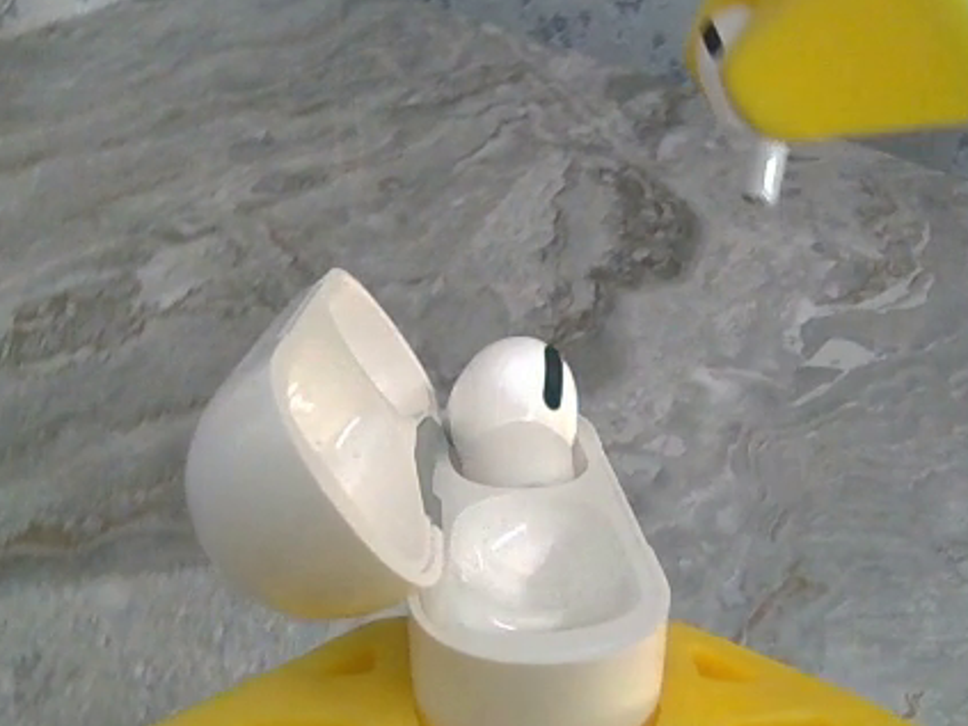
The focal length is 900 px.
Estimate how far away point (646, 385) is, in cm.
36.9
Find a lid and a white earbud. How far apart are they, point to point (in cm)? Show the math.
Lid: pixel (312, 452), depth ≈ 6.1 cm
White earbud: pixel (516, 399), depth ≈ 9.5 cm
Difference across the image ≈ 1.4 cm
Depth difference = 9.5 − 6.1 = 3.4 cm
Total distance = √(difference across the image² + depth difference²) = √(1.4² + 3.4²) = 3.7 cm
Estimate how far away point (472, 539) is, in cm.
7.6
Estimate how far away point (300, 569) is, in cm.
6.4
